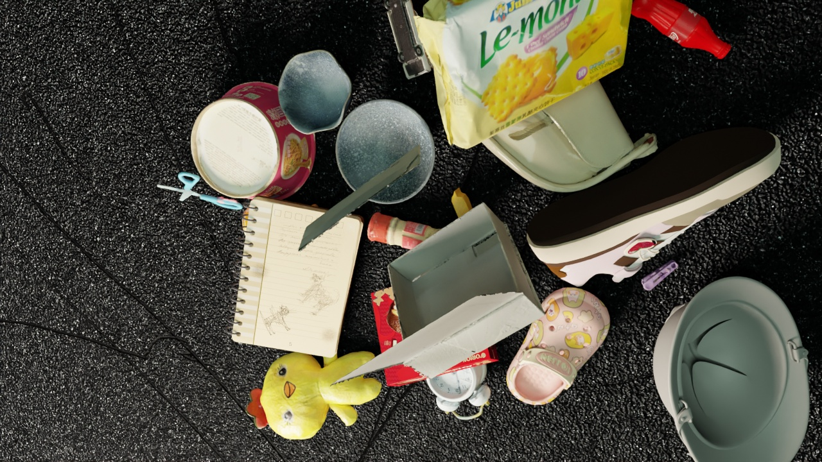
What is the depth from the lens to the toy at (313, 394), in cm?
90.9
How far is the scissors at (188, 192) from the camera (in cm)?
88.1
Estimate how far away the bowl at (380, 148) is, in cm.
79.2
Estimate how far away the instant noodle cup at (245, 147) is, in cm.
84.0
